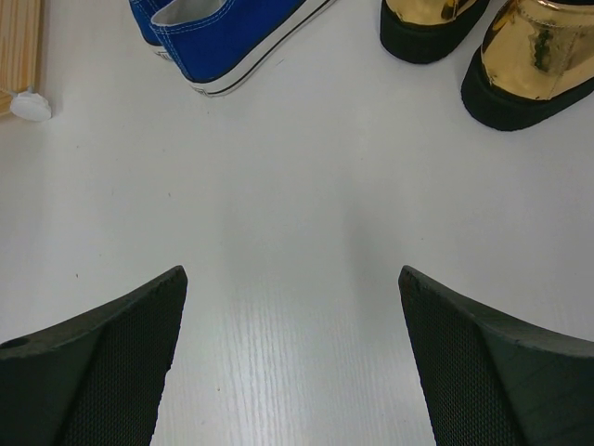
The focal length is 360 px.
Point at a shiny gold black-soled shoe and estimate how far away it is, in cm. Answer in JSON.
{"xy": [421, 32], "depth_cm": 27.8}
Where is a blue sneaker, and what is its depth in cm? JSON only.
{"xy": [217, 41], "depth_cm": 30.9}
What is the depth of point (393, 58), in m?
0.316
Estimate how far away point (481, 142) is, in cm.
28.3
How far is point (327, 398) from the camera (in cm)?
26.9
